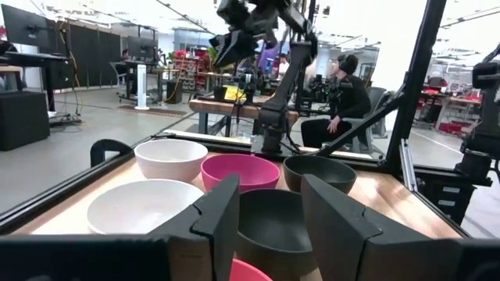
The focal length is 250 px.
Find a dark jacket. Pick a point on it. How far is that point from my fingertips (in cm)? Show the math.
Where the fingertips would meet: at (275, 186), depth ≈ 11.0 cm
Dark jacket: at (349, 102), depth ≈ 179.7 cm
Forward = object depth − fingertip depth = 179.7 − 11.0 = 168.7 cm
Right of the fingertips ≈ 68.7 cm
Down from the fingertips ≈ -30.4 cm
Total distance = √(forward² + right² + down²) = √(168.7² + 68.7² + (-30.4)²) = 184.7 cm
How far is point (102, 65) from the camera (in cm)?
495.3
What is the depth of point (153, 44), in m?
4.705
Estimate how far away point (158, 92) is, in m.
5.112
